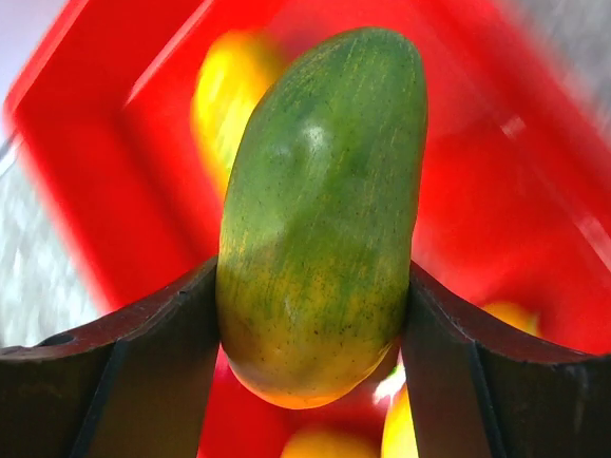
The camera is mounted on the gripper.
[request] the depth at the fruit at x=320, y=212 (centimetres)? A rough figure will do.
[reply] It's 11 cm away.
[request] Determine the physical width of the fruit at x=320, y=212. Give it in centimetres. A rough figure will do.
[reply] Somewhere near 6 cm.
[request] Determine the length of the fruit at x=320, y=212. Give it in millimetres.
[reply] That's around 112 mm.
